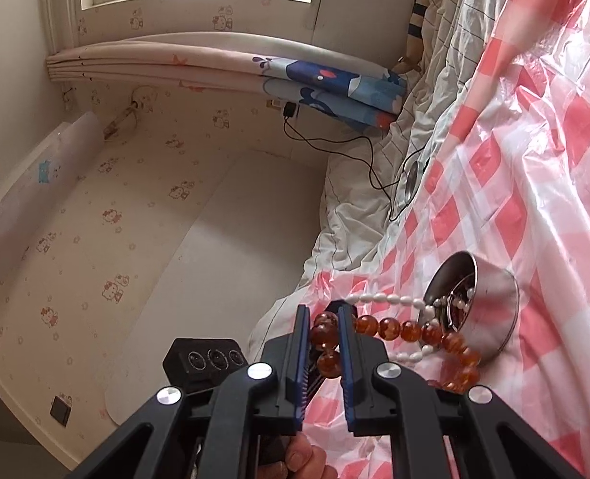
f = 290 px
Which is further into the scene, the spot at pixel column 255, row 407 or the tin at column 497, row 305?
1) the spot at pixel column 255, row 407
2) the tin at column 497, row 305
2)
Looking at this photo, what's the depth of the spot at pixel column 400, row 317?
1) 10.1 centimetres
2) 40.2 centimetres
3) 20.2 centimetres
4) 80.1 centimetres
2)
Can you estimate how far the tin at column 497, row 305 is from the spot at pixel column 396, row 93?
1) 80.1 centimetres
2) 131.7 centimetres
1)
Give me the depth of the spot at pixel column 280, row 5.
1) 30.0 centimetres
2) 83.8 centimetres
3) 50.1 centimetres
2)
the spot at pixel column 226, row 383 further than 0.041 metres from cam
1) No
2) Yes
2)
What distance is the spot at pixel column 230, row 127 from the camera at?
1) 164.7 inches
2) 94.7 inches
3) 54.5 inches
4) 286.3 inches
3)
